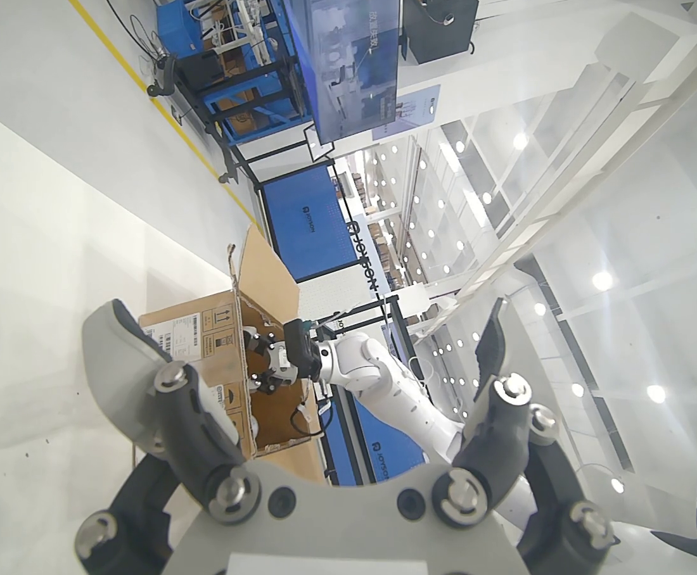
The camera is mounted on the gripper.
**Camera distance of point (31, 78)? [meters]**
1.06

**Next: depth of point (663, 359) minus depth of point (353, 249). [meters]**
1.54

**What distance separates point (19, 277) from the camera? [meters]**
0.30

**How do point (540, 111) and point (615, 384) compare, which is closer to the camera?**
point (540, 111)

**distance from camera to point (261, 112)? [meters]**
3.16

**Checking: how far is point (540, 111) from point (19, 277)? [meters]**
6.70

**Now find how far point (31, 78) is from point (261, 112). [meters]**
2.37

